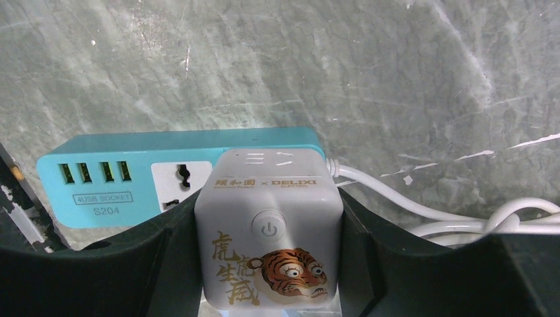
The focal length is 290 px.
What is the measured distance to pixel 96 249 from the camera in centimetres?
6.7

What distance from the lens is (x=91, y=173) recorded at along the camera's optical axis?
157 mm

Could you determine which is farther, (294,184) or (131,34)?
(131,34)

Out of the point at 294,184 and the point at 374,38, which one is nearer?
the point at 294,184

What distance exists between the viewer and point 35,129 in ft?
0.577

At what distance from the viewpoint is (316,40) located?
16.6cm

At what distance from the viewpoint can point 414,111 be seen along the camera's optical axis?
0.188 m

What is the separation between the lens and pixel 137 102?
0.173 metres

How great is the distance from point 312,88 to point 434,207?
0.135 meters

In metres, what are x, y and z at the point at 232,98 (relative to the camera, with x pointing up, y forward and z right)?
(0.036, 0.176, -0.033)

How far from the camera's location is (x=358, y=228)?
0.303ft

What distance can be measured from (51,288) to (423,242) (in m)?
0.081

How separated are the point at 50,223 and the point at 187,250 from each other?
6.54 inches

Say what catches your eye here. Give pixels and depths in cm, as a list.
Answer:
- teal power strip (119, 174): 15.9 cm

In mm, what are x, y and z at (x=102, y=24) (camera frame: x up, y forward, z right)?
(73, 156, -100)

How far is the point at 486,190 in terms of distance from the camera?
0.710 ft

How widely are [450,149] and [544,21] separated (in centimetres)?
9.1

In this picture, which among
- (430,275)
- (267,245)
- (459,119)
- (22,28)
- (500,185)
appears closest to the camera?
(430,275)
